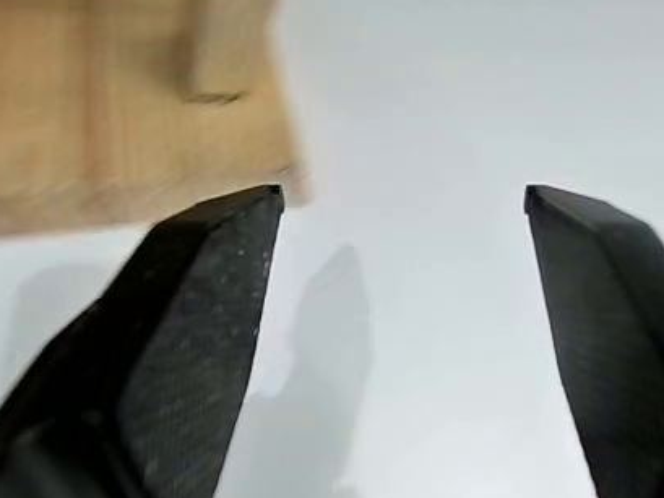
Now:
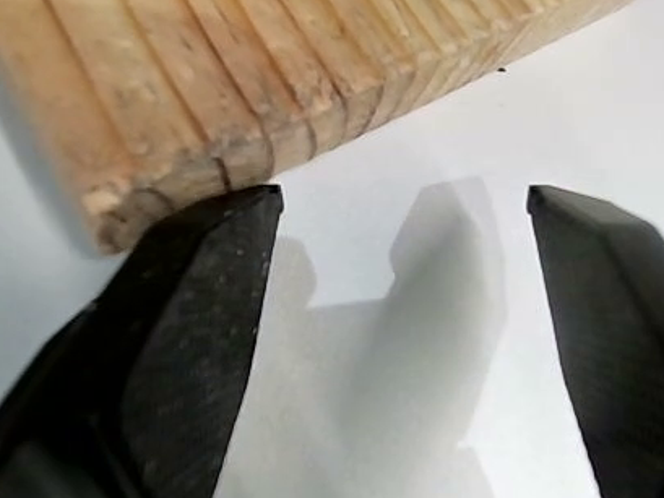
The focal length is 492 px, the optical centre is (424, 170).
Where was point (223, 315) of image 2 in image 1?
on the gripper
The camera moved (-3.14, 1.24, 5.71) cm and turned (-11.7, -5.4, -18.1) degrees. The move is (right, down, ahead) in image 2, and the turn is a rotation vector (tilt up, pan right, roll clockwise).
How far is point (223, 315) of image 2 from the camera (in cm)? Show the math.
In image 1: it moves with the camera, so can't triangulate
Depth ≈ 7.3 cm
